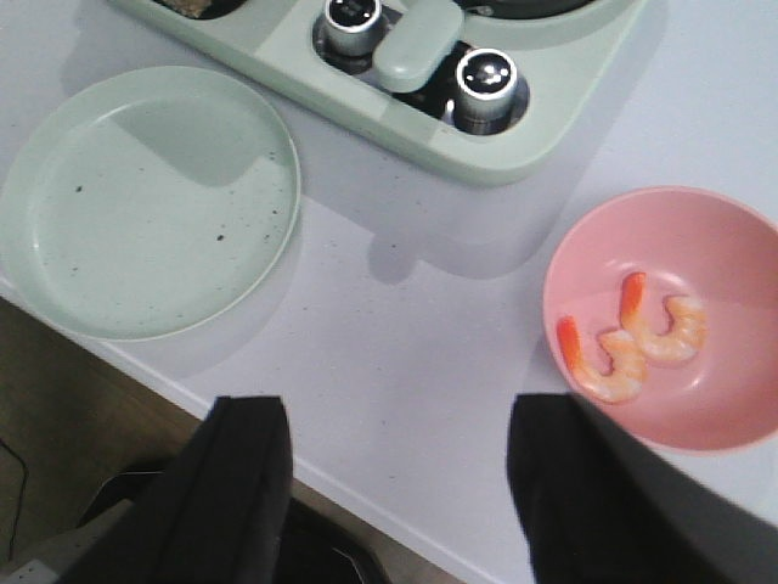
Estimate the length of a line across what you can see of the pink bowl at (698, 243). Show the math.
Actual span ≈ 12.8 cm
Opposite edges: (660, 187), (660, 443)
Apparent span = 443 − 187 = 256 px
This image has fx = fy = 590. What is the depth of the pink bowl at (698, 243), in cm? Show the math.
Depth = focal length × actual span / apparent span = 590 × 12.8 / 256 = 29.5 cm
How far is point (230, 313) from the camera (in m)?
0.356
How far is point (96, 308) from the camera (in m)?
0.356
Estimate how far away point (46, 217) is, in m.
0.379
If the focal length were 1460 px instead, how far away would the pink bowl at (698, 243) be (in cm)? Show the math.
Depth = focal length × actual span / apparent span = 1460 × 12.8 / 256 = 73.0 cm
